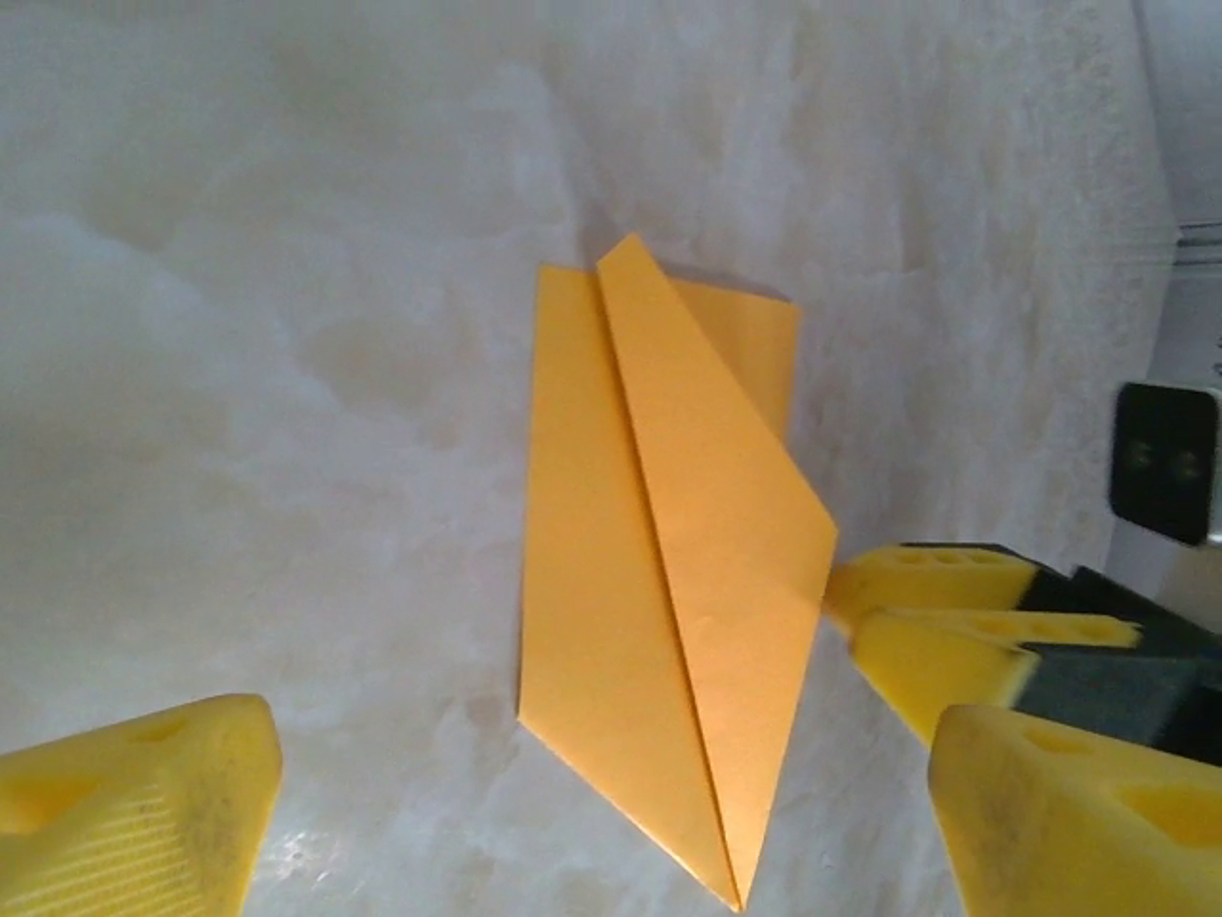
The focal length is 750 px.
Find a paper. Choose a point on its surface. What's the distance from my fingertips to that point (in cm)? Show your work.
Where the fingertips would meet: pixel (604, 739), depth ≈ 9.4 cm
Paper: pixel (680, 543), depth ≈ 19.1 cm
Ahead = object depth - fingertip depth = 19.1 - 9.4 = 9.7 cm
Right of the fingertips ≈ 2.0 cm
Down from the fingertips ≈ -1.4 cm
Distance = √(ahead² + right² + down²) = √(9.7² + 2.0² + (-1.4)²) = 10.0 cm
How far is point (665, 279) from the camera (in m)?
0.172
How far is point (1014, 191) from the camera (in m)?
0.345
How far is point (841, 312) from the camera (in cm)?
24.5
